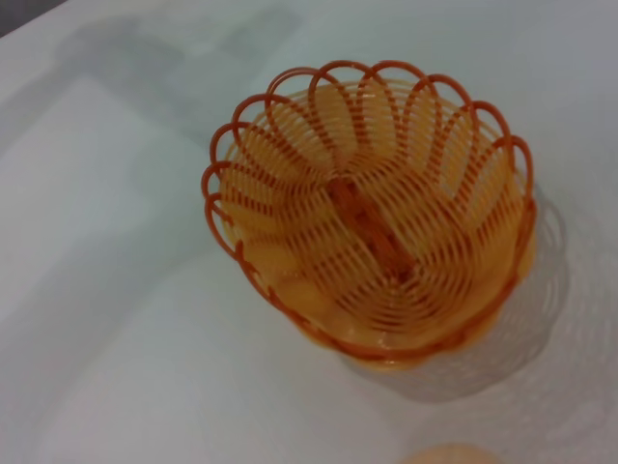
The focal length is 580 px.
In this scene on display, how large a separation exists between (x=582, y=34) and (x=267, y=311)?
0.253 metres

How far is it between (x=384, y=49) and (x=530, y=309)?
22.5 cm

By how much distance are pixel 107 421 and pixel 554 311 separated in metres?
0.209

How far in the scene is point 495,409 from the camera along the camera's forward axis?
23.1cm

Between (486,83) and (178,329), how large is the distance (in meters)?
0.229

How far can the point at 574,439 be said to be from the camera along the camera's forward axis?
21.7 centimetres

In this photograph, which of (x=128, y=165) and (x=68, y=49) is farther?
(x=68, y=49)

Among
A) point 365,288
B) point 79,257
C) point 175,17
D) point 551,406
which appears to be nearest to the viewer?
point 551,406

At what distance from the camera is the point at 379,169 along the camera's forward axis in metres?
0.311

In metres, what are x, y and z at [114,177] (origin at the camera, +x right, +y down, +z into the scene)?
(-0.137, -0.039, 0.402)

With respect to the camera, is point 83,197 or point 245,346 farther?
point 83,197

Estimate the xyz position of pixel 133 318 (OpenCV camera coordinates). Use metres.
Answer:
(-0.098, 0.046, 0.316)

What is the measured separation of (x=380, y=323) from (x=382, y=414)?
37mm

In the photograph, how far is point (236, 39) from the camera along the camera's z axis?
1.546 ft

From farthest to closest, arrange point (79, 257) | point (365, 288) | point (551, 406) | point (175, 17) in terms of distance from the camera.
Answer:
point (175, 17) > point (79, 257) > point (365, 288) > point (551, 406)

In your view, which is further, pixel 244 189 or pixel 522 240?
pixel 244 189

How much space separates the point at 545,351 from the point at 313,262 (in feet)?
0.361

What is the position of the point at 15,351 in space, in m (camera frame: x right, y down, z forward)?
(-0.165, 0.065, 0.325)

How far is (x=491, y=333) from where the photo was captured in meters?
0.252

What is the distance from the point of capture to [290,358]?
27.3 centimetres

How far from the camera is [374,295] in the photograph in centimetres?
26.4

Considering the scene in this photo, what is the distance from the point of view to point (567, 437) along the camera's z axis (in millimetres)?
218

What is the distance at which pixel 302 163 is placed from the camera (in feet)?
1.069
